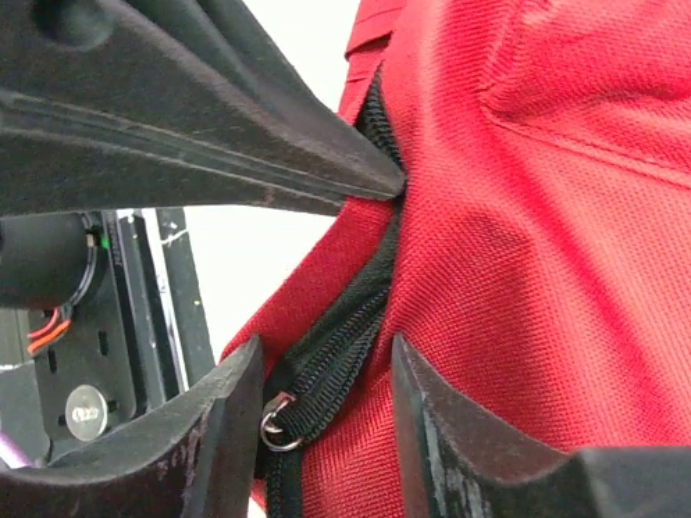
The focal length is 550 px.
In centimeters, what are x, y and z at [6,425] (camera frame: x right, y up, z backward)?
(-20.5, -10.1, -32.4)

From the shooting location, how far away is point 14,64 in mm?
70

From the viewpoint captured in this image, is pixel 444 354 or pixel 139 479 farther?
pixel 444 354

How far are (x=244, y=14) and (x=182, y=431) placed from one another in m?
0.089

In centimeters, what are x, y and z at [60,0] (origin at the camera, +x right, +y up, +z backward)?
(-3.6, 3.3, -7.0)

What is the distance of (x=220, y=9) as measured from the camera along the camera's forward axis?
121 mm

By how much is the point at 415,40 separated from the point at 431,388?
0.252ft

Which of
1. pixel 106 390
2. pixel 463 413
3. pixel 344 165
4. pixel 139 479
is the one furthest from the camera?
pixel 106 390

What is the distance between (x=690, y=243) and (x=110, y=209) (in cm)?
11.1

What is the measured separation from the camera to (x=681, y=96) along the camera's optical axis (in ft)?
0.365

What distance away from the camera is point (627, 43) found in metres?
0.111

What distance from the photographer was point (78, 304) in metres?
0.305

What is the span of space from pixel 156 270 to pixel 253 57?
0.201 meters

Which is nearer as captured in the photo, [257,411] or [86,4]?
[86,4]

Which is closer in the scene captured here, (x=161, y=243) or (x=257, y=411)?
(x=257, y=411)

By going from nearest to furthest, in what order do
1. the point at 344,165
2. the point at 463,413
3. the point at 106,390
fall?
the point at 463,413 < the point at 344,165 < the point at 106,390

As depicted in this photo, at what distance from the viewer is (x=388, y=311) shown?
126 millimetres

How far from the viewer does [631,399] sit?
0.108 metres

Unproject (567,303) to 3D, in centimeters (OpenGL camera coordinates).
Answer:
(4.7, -0.9, -11.4)

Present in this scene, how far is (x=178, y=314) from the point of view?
11.72 inches

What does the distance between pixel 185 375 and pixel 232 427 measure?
206mm

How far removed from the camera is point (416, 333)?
126 millimetres

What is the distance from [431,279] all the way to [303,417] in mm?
45
